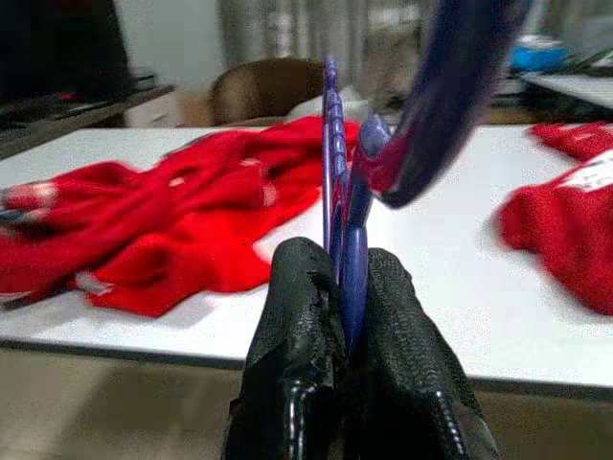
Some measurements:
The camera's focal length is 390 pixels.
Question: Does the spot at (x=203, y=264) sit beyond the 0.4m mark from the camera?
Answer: no

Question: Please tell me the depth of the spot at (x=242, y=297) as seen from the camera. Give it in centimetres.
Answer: about 35.2cm

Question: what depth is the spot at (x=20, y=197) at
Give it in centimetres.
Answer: about 34.7cm

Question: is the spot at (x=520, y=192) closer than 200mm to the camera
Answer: no

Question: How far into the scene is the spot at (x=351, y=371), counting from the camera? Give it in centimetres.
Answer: about 6.4cm

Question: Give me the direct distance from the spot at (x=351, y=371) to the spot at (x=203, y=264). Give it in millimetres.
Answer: about 298mm

